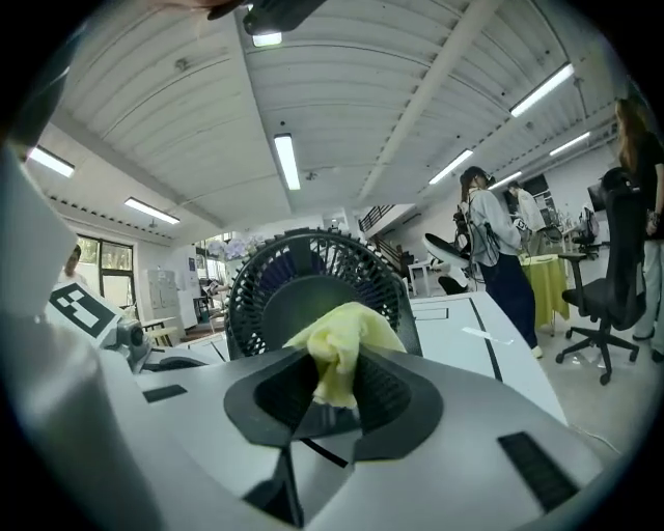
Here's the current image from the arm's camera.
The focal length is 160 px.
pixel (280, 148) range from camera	1.56 meters
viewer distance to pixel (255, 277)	0.12 meters
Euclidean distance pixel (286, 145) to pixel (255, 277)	2.10 meters
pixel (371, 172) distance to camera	2.99 meters
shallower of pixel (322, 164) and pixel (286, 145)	Pixel (286, 145)
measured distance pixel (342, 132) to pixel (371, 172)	1.31 meters
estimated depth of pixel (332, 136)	1.91 meters
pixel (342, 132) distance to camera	1.86 meters
